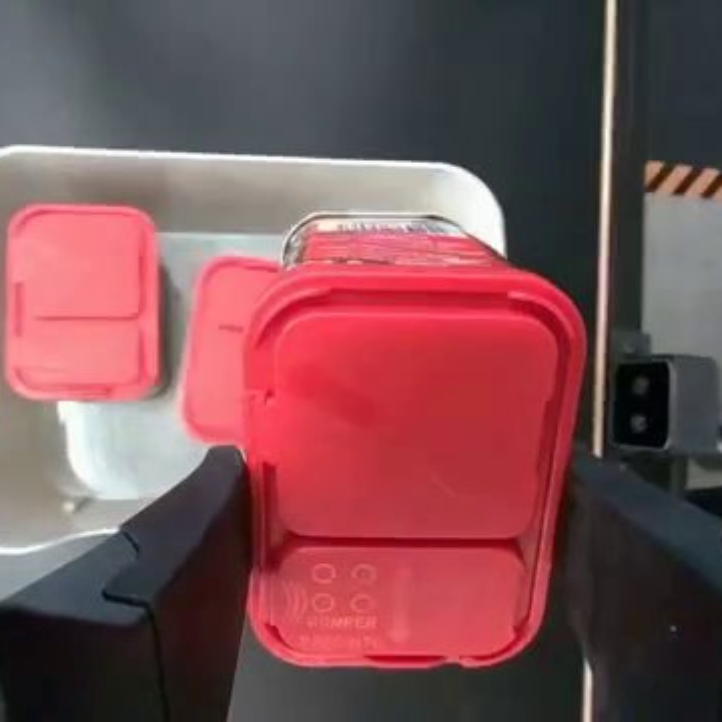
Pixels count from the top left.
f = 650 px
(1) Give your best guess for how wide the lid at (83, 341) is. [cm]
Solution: About 4.8 centimeters.
